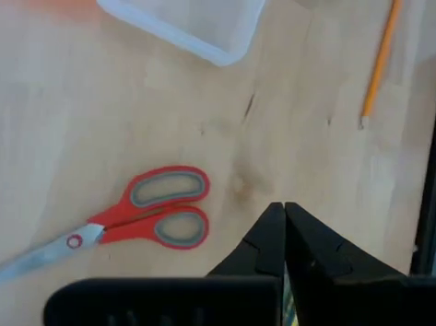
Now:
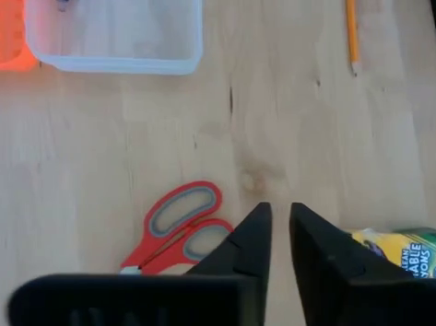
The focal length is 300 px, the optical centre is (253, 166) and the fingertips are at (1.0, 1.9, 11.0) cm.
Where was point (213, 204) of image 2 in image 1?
[199, 193]
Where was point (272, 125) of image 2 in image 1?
[277, 142]
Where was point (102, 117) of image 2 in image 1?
[125, 72]
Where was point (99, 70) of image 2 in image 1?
[141, 27]
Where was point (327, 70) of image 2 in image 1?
[340, 114]
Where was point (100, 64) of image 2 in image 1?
[146, 22]
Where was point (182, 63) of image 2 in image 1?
[222, 53]
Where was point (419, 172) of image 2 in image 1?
[382, 231]
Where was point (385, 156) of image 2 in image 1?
[360, 207]
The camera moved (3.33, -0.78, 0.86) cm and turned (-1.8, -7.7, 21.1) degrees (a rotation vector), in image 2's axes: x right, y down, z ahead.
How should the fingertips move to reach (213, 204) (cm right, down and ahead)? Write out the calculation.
Match in image 1: (199, 193)
Lens distortion: small
With the camera's turn undone = (199, 193) rotated by (1.8, 7.7, -21.1) degrees = (250, 193)
Parallax in x = 250 − 213 = 37 px
Pixels from centre = 250 − 253 = -3 px
Depth = (focal length × move right − pixels from centre × move ahead) ÷ parallax = (300 × 3.33 − (-3) × 0.86) ÷ 37 = (999 − (-2.58)) ÷ 37 = 1001.58 ÷ 37 = 27.1 cm
Right of the camera = (x − centre x) × depth ÷ focal length = (213 − 253) × 27.1 ÷ 300 = -3.6 cm
Down from the camera = (y − centre y) × depth ÷ focal length = (204 − 166) × 27.1 ÷ 300 = 3.4 cm
Offset = (right, down, depth) − fingertips = (-3.6, 3.4, 27.1) − (1.0, 1.9, 11.0) = (-4.6, 1.5, 16.1) cm
Would closing now pinch that exact spot? no
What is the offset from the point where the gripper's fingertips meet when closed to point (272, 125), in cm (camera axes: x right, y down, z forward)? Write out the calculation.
Match in image 1: (277, 142)
Lens distortion: small
With the camera's turn undone = (277, 142) rotated by (1.8, 7.7, -21.1) degrees = (305, 118)
Parallax in x = 305 − 272 = 33 px
Pixels from centre = 305 − 253 = 52 px
Depth = (focal length × move right − pixels from centre × move ahead) ÷ parallax = (300 × 3.33 − 52 × 0.86) ÷ 33 = (999 − 44.72) ÷ 33 = 954.28 ÷ 33 = 28.9 cm
Right of the camera = (x − centre x) × depth ÷ focal length = (272 − 253) × 28.9 ÷ 300 = 1.8 cm
Down from the camera = (y − centre y) × depth ÷ focal length = (125 − 166) × 28.9 ÷ 300 = -3.9 cm
Offset = (right, down, depth) − fingertips = (1.8, -3.9, 28.9) − (1.0, 1.9, 11.0) = (0.8, -5.8, 17.9) cm
Would closing now pinch that exact spot? no
